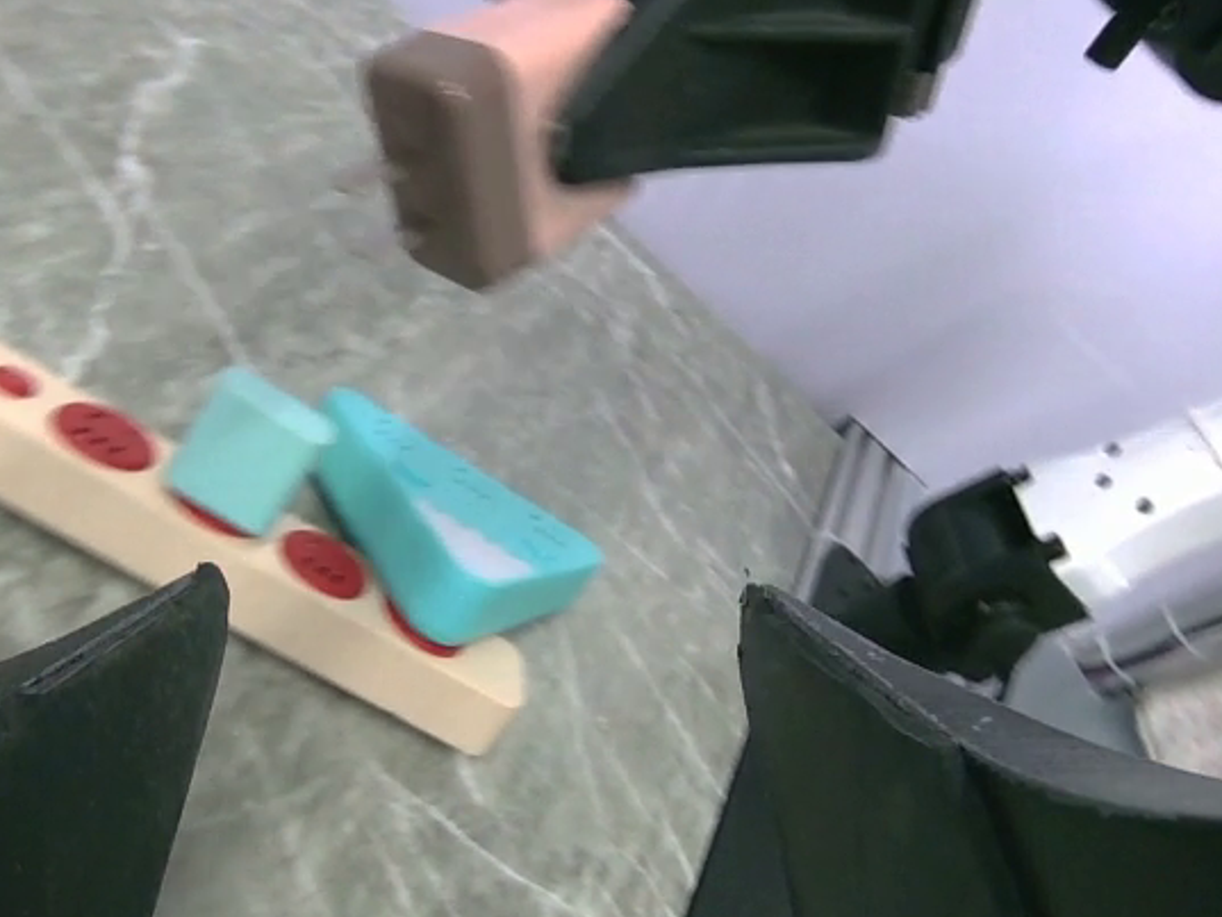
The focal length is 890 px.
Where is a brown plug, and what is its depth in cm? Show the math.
Location: (465, 94)
Opposite edges: (485, 5), (550, 256)
Span in pixels = √((550 − 485)² + (256 − 5)²) = 259 px
True span ≈ 4.4 cm
Distance from the camera = focal length × true span ÷ span in pixels = 890 × 4.4 ÷ 259 = 15.1 cm
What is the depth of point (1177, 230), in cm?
60.5
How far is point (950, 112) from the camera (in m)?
0.62
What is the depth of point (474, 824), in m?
0.35
